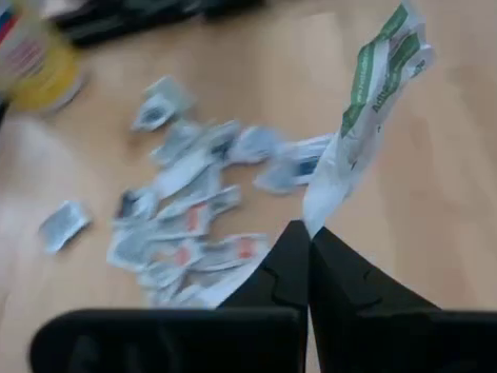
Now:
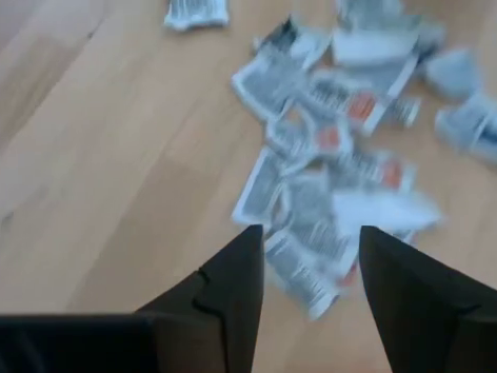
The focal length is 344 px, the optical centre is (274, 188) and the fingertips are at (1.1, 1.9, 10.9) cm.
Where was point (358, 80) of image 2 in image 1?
[187, 198]
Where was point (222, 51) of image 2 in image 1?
[94, 243]
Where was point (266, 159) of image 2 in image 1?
[151, 300]
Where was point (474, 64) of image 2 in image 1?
[268, 128]
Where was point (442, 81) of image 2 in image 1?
[246, 155]
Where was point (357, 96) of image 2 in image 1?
[191, 210]
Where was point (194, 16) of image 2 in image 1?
[65, 234]
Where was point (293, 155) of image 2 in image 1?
[167, 284]
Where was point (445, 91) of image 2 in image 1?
[252, 160]
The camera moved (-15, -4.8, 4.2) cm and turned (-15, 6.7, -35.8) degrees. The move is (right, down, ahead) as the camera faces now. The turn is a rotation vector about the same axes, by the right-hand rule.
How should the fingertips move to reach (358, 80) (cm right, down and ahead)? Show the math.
Same point in image 1: (187, 198)
Lens distortion: small
Corrected for the turn = (187, 198) rotated by (15, -6.7, 35.8) degrees = (180, 40)
Parallax in x = 180 − 358 = -178 px
Pixels from centre = 180 − 274 = -94 px
Depth = (focal length × move right − pixels from centre × move ahead) ÷ parallax = (344 × (-15) − (-94) × 4.2) ÷ (-178) = (-5160 − (-394.8)) ÷ (-178) = -4765.2 ÷ (-178) = 26.8 cm
Right of the camera = (x − centre x) × depth ÷ focal length = (358 − 274) × 26.8 ÷ 344 = 6.5 cm
Down from the camera = (y − centre y) × depth ÷ focal length = (80 − 188) × 26.8 ÷ 344 = -8.4 cm
Offset = (right, down, depth) − fingertips = (6.5, -8.4, 26.8) − (1.1, 1.9, 10.9) = (5.4, -10.3, 15.9) cm
Between the fingers? no
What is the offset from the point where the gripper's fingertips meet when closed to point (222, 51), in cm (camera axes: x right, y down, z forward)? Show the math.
Same point in image 1: (94, 243)
Lens distortion: small
Corrected for the turn = (94, 243) rotated by (15, -6.7, 35.8) degrees = (65, 17)
Parallax in x = 65 − 222 = -157 px
Pixels from centre = 65 − 274 = -209 px
Depth = (focal length × move right − pixels from centre × move ahead) ÷ parallax = (344 × (-15) − (-209) × 4.2) ÷ (-157) = (-5160 − (-877.8)) ÷ (-157) = -4282.2 ÷ (-157) = 27.3 cm
Right of the camera = (x − centre x) × depth ÷ focal length = (222 − 274) × 27.3 ÷ 344 = -4.1 cm
Down from the camera = (y − centre y) × depth ÷ focal length = (51 − 188) × 27.3 ÷ 344 = -10.9 cm
Offset = (right, down, depth) − fingertips = (-4.1, -10.9, 27.3) − (1.1, 1.9, 10.9) = (-5.2, -12.8, 16.4) cm
Between the fingers? no
